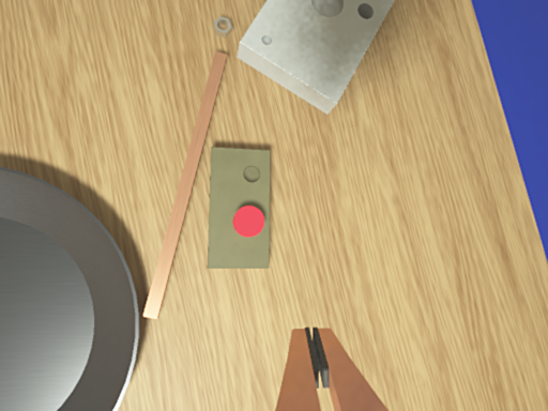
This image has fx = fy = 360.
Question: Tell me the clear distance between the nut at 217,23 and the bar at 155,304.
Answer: 23 millimetres

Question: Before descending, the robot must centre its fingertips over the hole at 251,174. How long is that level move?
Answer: 95 millimetres

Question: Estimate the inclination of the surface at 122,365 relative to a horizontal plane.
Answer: 32 deg

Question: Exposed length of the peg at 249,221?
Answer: 9 millimetres

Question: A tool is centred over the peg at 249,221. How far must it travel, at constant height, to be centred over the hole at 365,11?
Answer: 248 millimetres

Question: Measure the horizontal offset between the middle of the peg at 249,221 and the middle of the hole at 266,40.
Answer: 175 millimetres

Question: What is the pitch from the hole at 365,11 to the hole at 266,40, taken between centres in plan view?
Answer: 112 millimetres

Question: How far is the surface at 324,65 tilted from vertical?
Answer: 90 deg

